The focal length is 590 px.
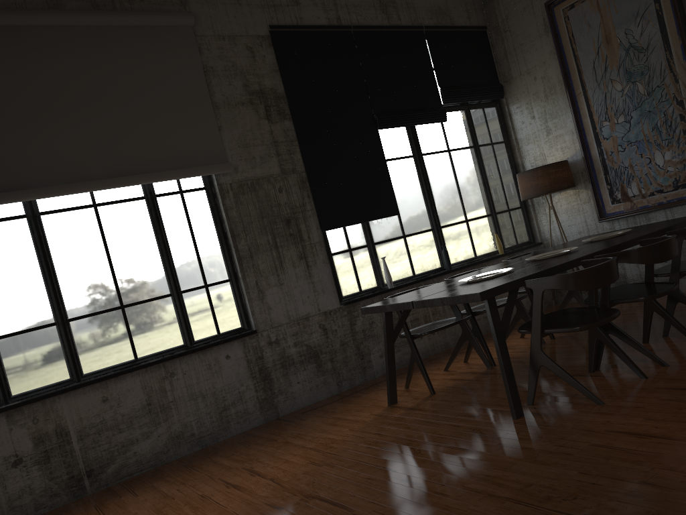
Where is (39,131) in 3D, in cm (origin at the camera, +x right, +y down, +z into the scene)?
(-283, -135, 554)

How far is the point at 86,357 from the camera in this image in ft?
18.5

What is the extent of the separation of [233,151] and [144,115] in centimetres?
101

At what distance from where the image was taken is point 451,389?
19.1 ft

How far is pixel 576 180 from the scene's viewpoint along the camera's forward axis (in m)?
8.48

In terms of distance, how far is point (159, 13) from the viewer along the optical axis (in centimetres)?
616

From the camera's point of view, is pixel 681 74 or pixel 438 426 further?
pixel 681 74

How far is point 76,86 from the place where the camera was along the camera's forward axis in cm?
576

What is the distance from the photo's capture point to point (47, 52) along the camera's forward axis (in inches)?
222

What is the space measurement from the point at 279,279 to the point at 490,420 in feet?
9.87

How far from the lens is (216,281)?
6.42 meters

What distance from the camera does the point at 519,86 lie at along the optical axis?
889 cm

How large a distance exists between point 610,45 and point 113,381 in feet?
23.4

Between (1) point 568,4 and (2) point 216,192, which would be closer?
(2) point 216,192

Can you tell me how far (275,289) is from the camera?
668cm

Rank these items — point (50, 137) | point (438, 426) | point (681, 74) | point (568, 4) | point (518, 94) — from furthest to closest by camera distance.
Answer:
1. point (518, 94)
2. point (568, 4)
3. point (681, 74)
4. point (50, 137)
5. point (438, 426)

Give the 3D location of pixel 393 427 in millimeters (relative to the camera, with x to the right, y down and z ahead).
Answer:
(433, 1289, 5079)

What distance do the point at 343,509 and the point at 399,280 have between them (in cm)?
437

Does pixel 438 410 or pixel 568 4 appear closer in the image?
pixel 438 410

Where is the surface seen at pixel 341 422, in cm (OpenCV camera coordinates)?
(-2, 139, 568)

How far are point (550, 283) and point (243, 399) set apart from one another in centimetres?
347

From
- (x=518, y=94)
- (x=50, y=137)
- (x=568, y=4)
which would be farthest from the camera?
(x=518, y=94)

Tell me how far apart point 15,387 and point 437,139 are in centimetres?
603
